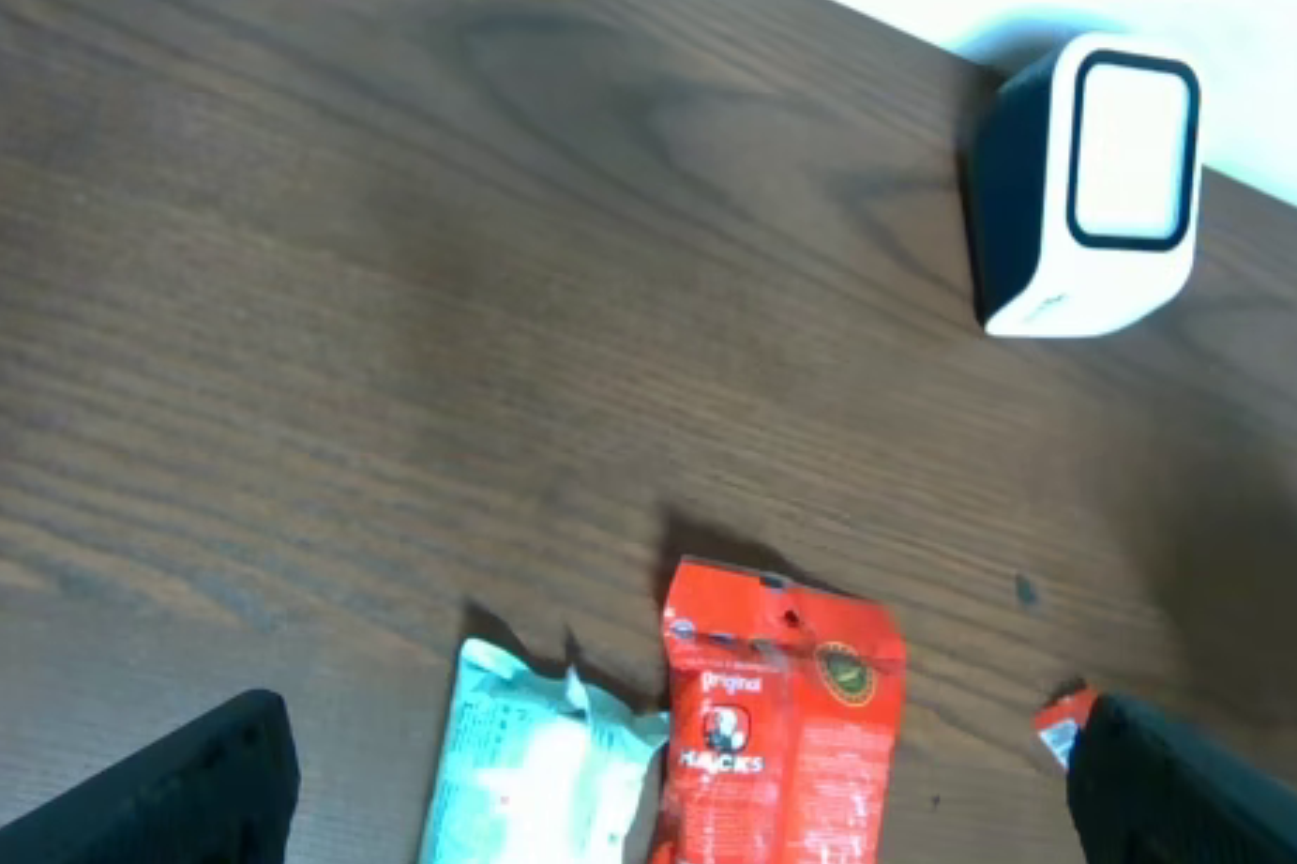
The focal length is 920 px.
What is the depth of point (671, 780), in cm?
32.8
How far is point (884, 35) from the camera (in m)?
0.471
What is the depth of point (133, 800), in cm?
7.2
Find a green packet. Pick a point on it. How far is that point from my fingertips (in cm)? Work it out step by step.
Where the fingertips would meet: pixel (667, 744), depth ≈ 9.5 cm
Green packet: pixel (547, 741), depth ≈ 31.8 cm
Forward = object depth - fingertip depth = 31.8 - 9.5 = 22.3 cm
Right of the fingertips ≈ -4.4 cm
Down from the fingertips ≈ 7.8 cm
Total distance = √(forward² + right² + down²) = √(22.3² + (-4.4)² + 7.8²) = 24.0 cm
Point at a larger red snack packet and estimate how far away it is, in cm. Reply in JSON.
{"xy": [786, 648], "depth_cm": 35.4}
